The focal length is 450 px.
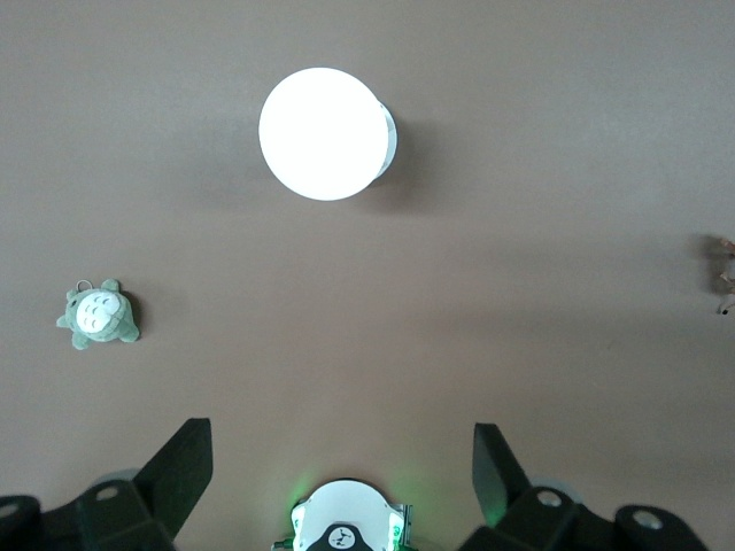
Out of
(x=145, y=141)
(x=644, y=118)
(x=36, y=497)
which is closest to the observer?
(x=644, y=118)

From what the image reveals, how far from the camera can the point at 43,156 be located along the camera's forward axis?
24.94 inches

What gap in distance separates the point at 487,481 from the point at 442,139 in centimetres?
53.6

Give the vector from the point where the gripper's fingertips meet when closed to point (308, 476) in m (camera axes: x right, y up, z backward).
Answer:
(-0.093, -0.262, -0.568)

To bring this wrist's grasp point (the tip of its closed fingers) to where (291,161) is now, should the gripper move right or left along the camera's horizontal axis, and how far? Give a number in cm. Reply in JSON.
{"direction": "left", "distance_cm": 6.1}

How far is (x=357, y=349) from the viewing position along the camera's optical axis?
0.68 meters

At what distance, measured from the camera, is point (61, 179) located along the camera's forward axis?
25.19 inches

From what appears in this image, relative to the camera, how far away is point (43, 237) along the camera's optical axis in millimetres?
661

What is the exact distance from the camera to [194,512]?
76.1 cm

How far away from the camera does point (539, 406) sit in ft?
2.24

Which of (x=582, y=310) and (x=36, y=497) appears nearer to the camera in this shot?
(x=582, y=310)

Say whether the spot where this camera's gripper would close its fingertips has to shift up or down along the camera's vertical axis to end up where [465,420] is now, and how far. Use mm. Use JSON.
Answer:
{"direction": "down", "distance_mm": 157}

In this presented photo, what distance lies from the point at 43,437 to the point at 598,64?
1.02 metres

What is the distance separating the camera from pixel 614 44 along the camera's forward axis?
0.57m

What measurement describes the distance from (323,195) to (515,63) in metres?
0.35

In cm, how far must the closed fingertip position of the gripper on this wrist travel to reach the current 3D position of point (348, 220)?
49.2

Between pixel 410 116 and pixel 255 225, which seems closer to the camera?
pixel 410 116

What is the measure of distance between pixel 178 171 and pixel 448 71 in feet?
1.30

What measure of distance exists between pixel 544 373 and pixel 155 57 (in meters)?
0.71

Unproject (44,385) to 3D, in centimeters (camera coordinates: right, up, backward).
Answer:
(-53.3, -17.1, -71.9)

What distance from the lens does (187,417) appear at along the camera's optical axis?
28.36 inches

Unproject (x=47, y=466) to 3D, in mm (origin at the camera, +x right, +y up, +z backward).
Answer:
(-553, -318, -754)

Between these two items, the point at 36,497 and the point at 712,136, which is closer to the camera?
the point at 712,136

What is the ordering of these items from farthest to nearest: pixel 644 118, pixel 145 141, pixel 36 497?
1. pixel 36 497
2. pixel 145 141
3. pixel 644 118

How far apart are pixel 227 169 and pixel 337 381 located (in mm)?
353

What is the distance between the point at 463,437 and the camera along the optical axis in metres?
0.70

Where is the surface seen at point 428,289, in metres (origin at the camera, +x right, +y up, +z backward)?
(0.084, -0.014, -0.650)
